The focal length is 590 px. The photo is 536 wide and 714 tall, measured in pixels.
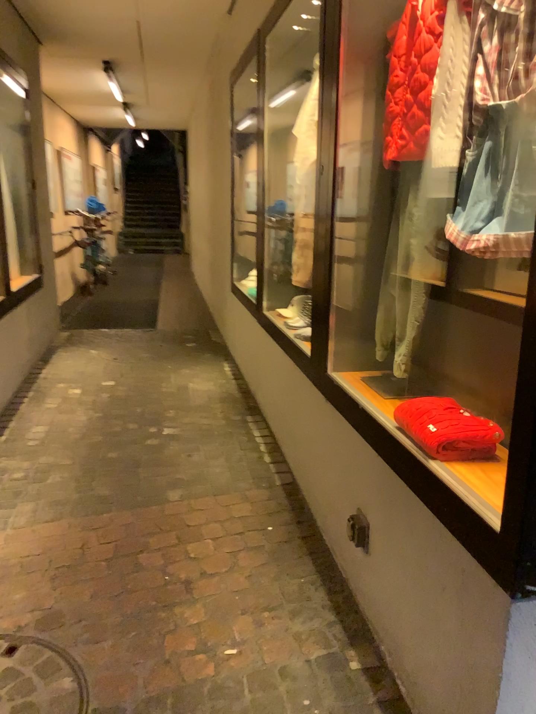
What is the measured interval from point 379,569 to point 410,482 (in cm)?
37

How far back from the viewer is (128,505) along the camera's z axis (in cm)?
251

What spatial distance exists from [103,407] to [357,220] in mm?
2210

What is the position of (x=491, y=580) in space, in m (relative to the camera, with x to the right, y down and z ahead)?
(0.42, 0.43, 1.11)

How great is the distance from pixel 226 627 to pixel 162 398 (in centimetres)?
217

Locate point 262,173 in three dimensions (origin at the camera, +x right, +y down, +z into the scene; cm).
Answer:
(-3, -103, 347)

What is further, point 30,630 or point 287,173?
point 287,173

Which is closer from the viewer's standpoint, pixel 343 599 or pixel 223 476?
pixel 343 599

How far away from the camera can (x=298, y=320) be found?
98.0 inches

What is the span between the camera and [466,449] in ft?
4.69

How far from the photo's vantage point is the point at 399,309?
186 centimetres

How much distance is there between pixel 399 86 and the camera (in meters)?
1.69

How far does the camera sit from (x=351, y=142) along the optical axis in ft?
6.60

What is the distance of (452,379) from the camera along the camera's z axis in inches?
69.3

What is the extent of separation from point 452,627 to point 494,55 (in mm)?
1297

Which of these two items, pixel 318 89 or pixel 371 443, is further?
pixel 318 89

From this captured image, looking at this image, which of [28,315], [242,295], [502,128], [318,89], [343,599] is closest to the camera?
[502,128]

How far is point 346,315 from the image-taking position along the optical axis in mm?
2164

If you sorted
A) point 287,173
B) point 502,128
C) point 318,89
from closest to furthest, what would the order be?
1. point 502,128
2. point 318,89
3. point 287,173

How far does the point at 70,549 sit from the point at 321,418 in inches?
41.1

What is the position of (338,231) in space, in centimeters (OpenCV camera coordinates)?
(25, -42, 210)

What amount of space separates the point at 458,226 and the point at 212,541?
147 centimetres

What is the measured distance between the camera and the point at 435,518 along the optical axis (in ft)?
4.32
